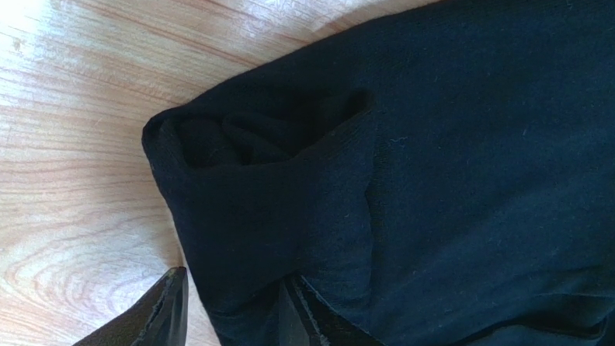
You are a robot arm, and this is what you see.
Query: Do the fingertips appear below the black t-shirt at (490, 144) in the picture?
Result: Yes.
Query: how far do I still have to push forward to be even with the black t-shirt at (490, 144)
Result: About 25 millimetres along the axis.
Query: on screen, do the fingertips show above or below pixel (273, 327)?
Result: The fingertips appear above pixel (273, 327) in the picture.
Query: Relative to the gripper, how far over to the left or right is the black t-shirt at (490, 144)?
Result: 72 millimetres to the right or so.
